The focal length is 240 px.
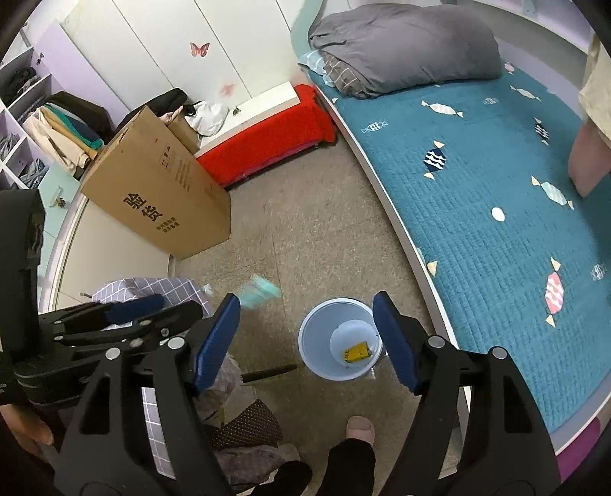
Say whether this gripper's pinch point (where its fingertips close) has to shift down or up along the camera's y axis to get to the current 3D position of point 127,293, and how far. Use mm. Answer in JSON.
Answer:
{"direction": "down", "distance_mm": 82}

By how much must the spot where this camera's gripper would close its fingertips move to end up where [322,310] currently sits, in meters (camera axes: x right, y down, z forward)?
(0.045, 0.192, 0.561)

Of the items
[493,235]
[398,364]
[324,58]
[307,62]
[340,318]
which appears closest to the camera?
[398,364]

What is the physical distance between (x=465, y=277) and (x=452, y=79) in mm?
876

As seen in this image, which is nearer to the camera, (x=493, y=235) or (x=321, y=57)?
(x=493, y=235)

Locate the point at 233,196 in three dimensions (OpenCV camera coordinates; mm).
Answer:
(-485, -255, 1481)

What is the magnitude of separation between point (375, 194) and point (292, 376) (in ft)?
2.991

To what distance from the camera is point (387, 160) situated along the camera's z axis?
25.47 inches

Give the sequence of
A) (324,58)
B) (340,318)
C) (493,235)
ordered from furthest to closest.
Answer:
(324,58) → (340,318) → (493,235)

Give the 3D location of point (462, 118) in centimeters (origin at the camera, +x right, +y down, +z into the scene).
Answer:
(55.1, -41.2, 62.4)

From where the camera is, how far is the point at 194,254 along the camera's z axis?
4.471 feet

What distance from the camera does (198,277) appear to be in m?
1.258

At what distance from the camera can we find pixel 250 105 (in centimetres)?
125.0

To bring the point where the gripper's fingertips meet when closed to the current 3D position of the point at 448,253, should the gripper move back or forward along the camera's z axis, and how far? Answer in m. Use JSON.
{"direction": "forward", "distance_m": 0.328}

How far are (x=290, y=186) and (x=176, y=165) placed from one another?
0.643 meters

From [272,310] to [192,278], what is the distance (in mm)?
599

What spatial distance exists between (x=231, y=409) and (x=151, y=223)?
3.284 ft

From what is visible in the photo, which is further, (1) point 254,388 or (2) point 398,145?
(1) point 254,388

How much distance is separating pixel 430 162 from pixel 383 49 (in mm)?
502

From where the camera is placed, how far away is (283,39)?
1.031m

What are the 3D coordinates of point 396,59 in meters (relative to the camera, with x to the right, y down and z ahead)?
(0.338, -0.666, 0.661)

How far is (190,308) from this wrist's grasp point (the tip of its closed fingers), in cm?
8.0

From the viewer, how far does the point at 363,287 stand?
0.919 metres

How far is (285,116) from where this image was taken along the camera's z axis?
1.136m

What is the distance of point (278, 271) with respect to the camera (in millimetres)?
1094

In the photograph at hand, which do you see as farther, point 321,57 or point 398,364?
point 321,57

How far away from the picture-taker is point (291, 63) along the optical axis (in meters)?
1.178
